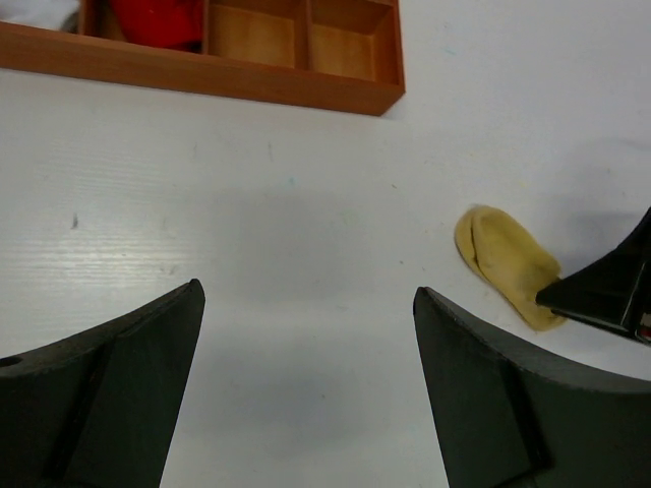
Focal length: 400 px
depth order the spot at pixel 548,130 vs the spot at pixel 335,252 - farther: spot at pixel 548,130
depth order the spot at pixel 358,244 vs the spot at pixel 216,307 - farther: spot at pixel 358,244
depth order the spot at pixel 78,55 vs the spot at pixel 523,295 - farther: spot at pixel 523,295
